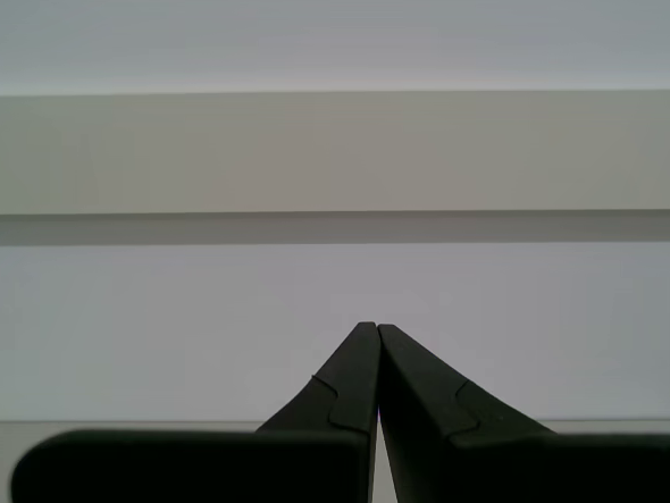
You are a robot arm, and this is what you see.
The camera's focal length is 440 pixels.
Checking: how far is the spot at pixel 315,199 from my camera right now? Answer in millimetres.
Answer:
426 mm, roughly.
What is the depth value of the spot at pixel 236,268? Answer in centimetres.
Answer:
48.5 cm.
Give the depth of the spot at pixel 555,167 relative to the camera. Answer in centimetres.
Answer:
Maybe 41.6 cm.
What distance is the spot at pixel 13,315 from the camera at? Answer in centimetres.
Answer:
Depth: 50.0 cm.
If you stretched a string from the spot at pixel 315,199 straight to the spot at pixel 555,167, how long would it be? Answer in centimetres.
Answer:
About 23.2 cm apart.
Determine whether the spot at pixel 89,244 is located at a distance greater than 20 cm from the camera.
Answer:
yes
